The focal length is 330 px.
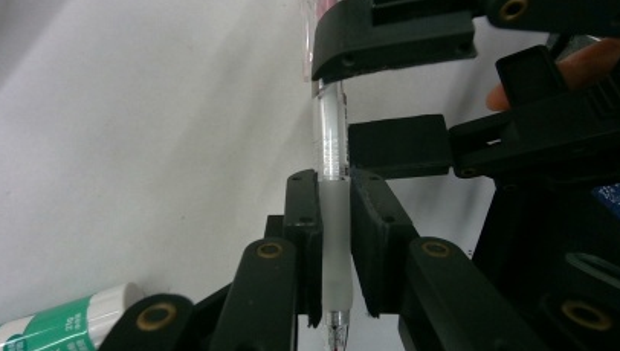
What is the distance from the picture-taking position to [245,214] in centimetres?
16.8

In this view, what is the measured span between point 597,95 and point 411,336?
0.338 ft

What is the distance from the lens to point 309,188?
89 mm

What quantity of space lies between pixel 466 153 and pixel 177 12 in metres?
0.168

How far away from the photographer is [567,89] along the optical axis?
12.6 centimetres

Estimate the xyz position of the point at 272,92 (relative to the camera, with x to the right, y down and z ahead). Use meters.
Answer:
(-0.021, -0.046, 0.182)

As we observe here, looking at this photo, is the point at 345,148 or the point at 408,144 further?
the point at 408,144

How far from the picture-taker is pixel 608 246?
0.618 feet

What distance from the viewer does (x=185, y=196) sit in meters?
0.166

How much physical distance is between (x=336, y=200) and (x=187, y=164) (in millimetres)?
106

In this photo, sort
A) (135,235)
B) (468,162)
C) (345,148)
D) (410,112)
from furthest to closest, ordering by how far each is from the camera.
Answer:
(410,112) → (135,235) → (468,162) → (345,148)

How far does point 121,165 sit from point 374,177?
13.2 cm

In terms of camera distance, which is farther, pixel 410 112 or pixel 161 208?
pixel 410 112

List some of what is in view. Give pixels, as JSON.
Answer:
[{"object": "slim clear-barrelled pen", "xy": [330, 136]}]

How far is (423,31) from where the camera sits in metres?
0.079

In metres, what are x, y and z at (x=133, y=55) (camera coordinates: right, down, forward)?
(-0.095, -0.065, 0.176)

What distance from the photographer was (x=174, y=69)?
17.8 cm

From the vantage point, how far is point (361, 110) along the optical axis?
0.614 feet
